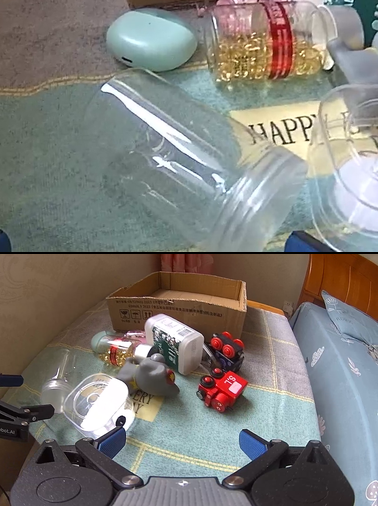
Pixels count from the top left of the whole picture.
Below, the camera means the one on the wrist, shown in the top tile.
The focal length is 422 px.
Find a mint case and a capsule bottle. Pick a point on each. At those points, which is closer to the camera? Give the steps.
Mint case: pixel (150, 37), depth ~ 25.3 cm
Capsule bottle: pixel (272, 37), depth ~ 21.8 cm
Comparison: 21.8 < 25.3
Closer to the camera: capsule bottle
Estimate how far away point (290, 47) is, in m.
0.220
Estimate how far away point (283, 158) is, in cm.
15.6
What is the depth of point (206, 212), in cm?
15.4
